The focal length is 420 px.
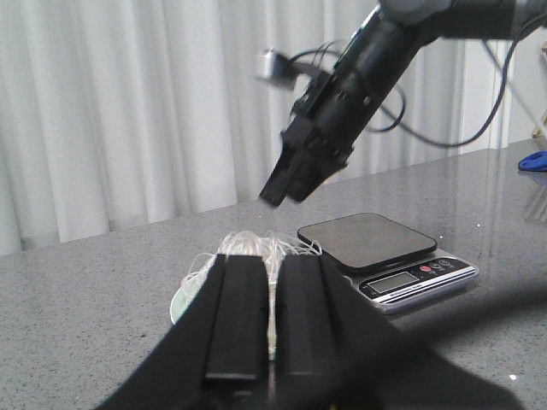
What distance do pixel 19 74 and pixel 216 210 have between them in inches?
15.49

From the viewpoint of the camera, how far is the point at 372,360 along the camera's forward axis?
6.9 cm

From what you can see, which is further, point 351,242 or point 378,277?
point 351,242

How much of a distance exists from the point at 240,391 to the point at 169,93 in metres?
0.76

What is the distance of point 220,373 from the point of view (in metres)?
0.07

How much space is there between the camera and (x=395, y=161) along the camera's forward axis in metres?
1.05

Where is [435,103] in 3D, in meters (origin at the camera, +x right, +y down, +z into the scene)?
(0.408, -0.209, 1.068)

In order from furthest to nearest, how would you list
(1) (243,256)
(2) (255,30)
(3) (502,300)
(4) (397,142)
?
(4) (397,142)
(2) (255,30)
(3) (502,300)
(1) (243,256)

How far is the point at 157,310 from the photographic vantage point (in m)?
0.48

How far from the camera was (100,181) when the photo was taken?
0.73 m

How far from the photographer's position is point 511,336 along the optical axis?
1.281 feet

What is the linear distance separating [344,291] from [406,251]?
434 millimetres

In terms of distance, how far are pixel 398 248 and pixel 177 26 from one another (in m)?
0.54

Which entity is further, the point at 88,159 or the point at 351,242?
the point at 88,159

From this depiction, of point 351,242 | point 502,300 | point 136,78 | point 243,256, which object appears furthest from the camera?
point 136,78

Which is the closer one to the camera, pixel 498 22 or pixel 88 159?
pixel 498 22

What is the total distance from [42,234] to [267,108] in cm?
46.8

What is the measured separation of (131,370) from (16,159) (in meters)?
0.46

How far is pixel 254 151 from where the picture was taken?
0.88m

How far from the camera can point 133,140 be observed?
0.74 metres

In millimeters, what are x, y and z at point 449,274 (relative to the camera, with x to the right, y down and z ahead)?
(194, 98, 468)

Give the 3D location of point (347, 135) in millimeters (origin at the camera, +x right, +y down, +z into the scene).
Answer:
(71, -49, 405)

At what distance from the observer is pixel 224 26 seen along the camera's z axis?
77.6 cm
